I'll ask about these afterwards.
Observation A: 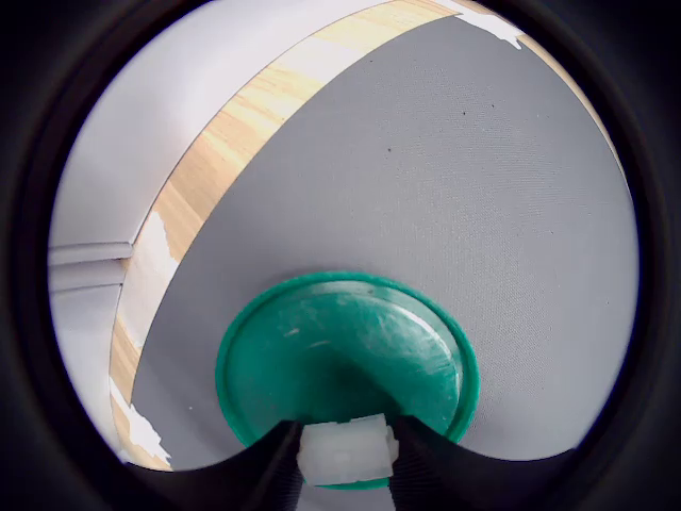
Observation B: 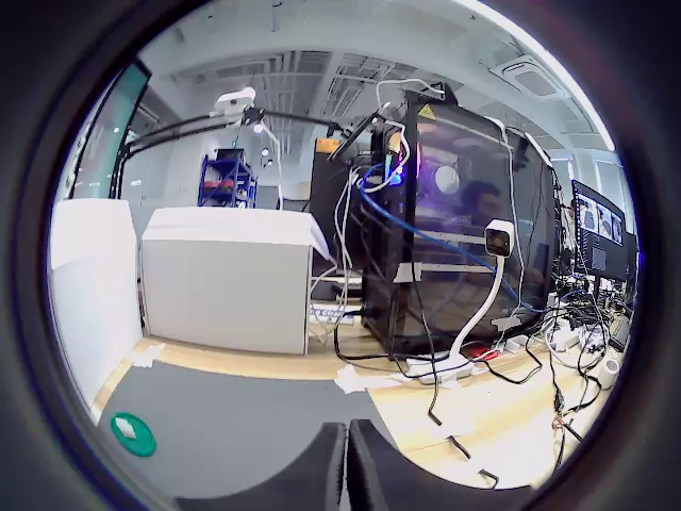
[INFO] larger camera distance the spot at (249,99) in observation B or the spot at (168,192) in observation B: the spot at (168,192) in observation B
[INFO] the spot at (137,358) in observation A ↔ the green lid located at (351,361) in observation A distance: 11.1 centimeters
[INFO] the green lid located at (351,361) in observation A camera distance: 8.7 centimeters
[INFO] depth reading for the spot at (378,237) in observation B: 57.8 centimeters
